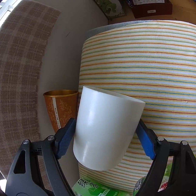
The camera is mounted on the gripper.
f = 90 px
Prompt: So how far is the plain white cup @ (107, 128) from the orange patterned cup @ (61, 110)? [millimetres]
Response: Roughly 90 millimetres.

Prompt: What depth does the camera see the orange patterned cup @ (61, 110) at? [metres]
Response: 0.134 metres.

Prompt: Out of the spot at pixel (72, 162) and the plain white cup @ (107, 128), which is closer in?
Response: The plain white cup @ (107, 128) is in front.

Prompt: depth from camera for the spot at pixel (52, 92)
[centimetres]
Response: Maybe 15.8 centimetres.

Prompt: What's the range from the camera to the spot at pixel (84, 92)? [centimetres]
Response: The camera is 8.3 centimetres from the spot at pixel (84, 92).

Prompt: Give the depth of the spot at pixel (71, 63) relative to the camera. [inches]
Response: Close to 8.4 inches.

